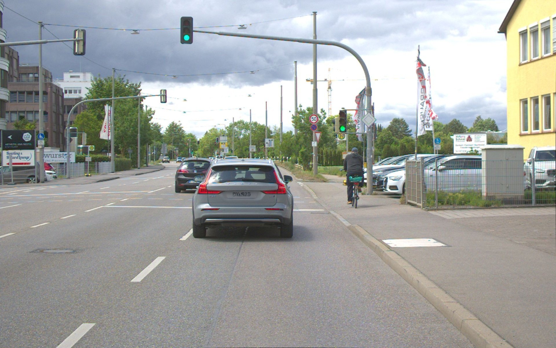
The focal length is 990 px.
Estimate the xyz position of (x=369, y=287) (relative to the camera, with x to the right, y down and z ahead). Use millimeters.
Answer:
(1129, 1406, 12037)

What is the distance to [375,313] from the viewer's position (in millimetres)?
10030

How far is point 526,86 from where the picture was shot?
158 ft

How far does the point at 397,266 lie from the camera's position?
13699mm

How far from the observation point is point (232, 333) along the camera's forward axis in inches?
349

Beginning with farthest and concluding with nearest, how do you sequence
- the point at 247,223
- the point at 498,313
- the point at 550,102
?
the point at 550,102, the point at 247,223, the point at 498,313

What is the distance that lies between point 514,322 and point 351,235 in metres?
11.3

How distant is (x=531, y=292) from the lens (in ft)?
34.7

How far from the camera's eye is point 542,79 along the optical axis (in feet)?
151

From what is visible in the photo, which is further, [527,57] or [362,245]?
[527,57]

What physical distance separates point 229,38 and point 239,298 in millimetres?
26179

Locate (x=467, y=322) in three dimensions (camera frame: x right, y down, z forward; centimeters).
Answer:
(172, 135, 890)

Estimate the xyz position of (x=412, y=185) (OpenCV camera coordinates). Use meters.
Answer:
(4.59, 0.49, 33.38)

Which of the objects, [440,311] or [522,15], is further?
[522,15]

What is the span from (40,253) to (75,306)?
19.3 ft

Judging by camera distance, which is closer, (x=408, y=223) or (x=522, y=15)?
(x=408, y=223)

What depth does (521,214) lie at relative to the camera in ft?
79.6

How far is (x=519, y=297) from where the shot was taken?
1019 cm

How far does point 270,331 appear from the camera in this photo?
8.92 m

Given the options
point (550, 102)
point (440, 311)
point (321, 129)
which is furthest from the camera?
point (321, 129)

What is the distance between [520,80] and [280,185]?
34633 mm

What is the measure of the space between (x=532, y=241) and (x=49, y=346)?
35.1ft

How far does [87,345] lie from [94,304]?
7.59ft
